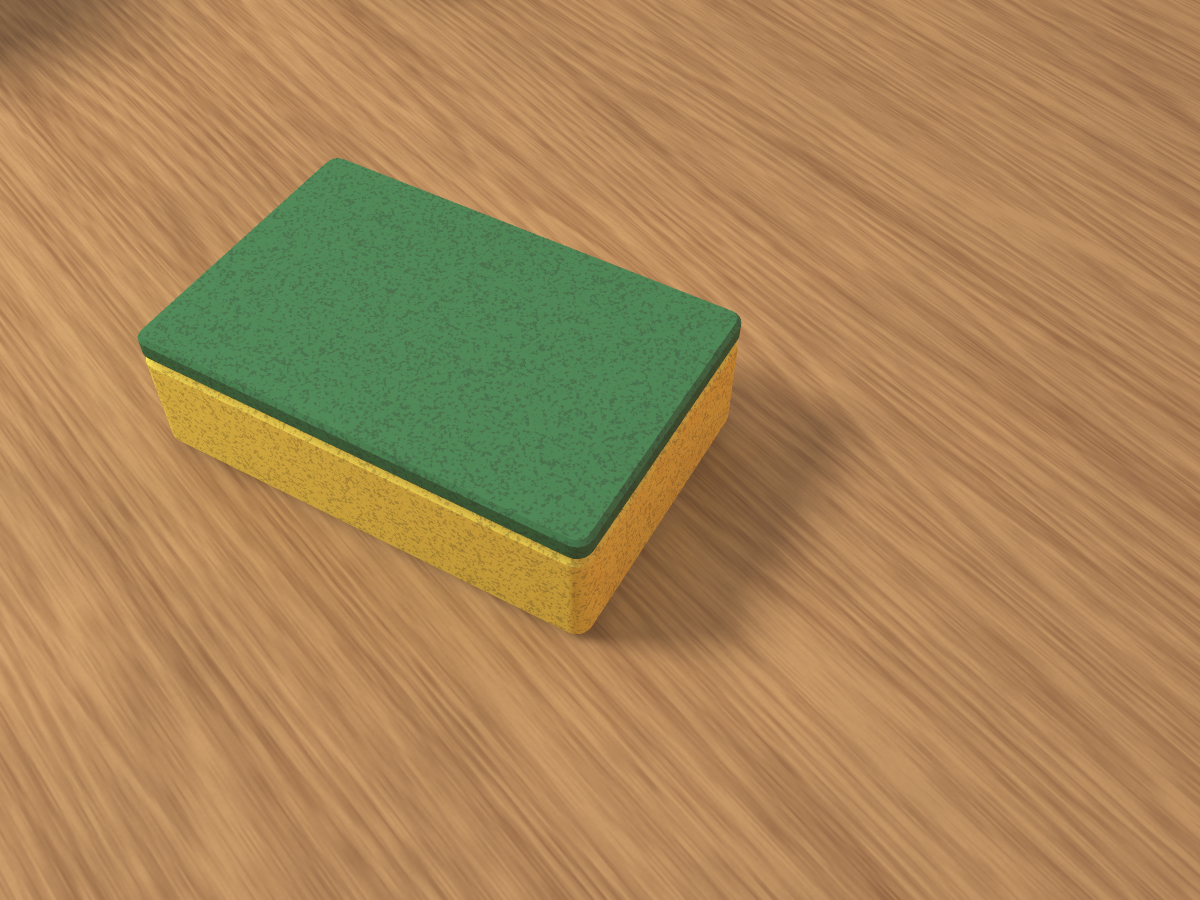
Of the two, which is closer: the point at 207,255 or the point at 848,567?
the point at 848,567

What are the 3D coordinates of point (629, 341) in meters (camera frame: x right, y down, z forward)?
(0.006, -0.024, 0.282)

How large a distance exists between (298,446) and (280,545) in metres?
0.026

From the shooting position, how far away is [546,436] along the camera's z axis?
0.868ft

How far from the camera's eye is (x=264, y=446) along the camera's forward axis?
0.934 feet

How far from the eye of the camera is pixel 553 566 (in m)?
0.257

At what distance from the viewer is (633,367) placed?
0.277 meters

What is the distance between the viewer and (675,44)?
416 mm

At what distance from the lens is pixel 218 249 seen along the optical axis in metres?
0.351

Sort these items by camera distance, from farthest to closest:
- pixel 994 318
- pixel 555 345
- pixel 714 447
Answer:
pixel 994 318, pixel 714 447, pixel 555 345

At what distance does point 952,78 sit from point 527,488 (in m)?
0.233

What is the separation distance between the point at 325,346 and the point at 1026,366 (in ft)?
0.576

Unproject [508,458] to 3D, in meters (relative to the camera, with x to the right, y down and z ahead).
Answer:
(-0.019, 0.002, 0.261)

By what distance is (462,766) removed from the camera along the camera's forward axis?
0.256m

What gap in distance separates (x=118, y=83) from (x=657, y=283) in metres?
0.207

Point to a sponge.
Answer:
(449, 385)

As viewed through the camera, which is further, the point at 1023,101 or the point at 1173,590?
the point at 1023,101

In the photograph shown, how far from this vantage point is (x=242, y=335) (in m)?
0.281
